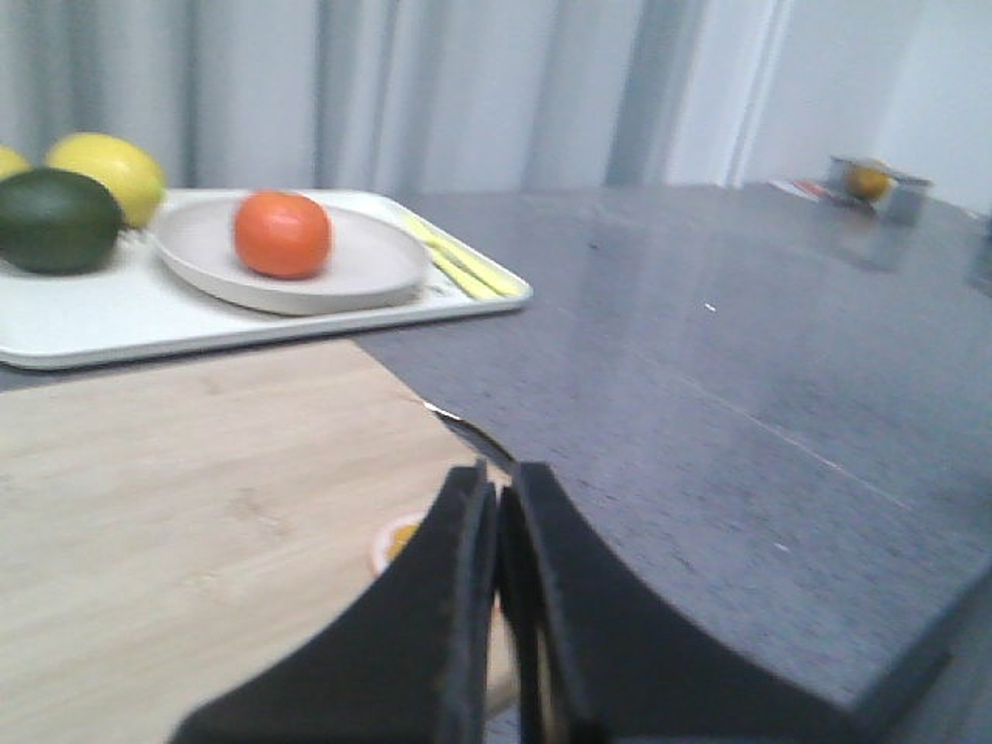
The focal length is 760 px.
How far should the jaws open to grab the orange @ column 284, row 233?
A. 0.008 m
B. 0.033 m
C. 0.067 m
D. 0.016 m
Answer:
C. 0.067 m
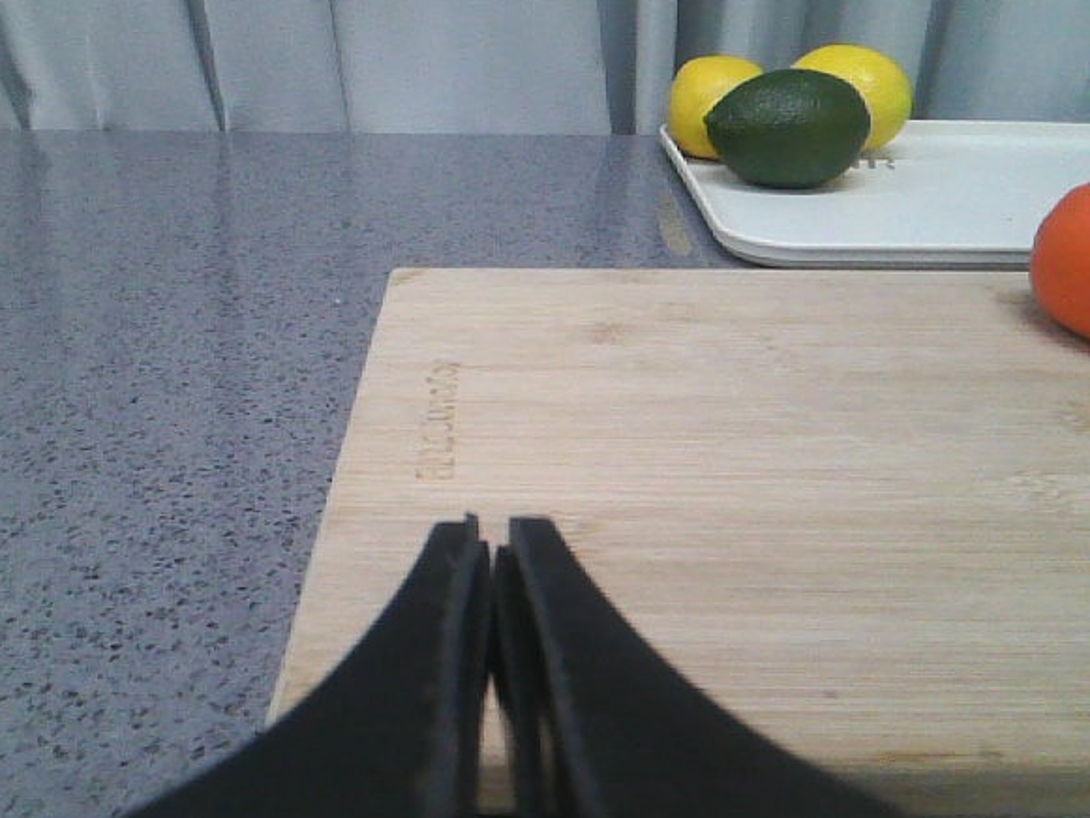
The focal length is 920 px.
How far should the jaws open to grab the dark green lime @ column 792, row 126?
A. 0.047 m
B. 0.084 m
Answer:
B. 0.084 m
